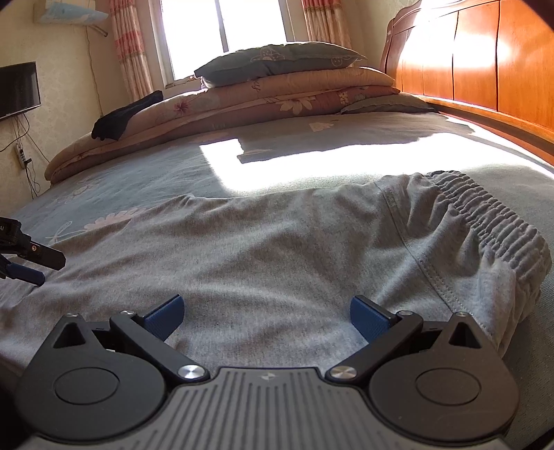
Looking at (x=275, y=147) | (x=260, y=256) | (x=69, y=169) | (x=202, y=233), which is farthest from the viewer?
(x=69, y=169)

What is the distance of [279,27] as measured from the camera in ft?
6.44

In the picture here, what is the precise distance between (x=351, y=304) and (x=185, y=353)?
98 mm

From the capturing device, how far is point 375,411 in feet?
0.14

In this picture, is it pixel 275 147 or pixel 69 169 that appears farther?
pixel 69 169

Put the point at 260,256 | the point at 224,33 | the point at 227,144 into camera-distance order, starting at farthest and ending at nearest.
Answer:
the point at 224,33
the point at 227,144
the point at 260,256

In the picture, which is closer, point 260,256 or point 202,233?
point 260,256

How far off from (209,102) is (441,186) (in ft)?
3.31

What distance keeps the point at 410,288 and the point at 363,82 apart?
3.422 feet

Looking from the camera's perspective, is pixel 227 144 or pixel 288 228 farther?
pixel 227 144

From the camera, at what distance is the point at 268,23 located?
1946 mm

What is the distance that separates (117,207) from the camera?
16.61 inches

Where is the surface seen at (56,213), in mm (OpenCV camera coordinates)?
(-550, -63, 502)

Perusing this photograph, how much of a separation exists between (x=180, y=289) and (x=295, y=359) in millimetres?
102

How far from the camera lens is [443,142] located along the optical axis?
1.368 feet

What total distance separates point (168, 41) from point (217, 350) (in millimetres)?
3131

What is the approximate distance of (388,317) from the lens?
0.09 metres

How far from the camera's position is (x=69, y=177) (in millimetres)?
1109

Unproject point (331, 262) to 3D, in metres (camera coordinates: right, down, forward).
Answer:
(0.046, 0.017, 0.183)

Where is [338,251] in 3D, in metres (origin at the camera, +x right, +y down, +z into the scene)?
(0.053, 0.010, 0.188)

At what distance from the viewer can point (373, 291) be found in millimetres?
153

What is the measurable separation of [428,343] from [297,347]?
2.64 inches

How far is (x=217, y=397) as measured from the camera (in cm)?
4.8
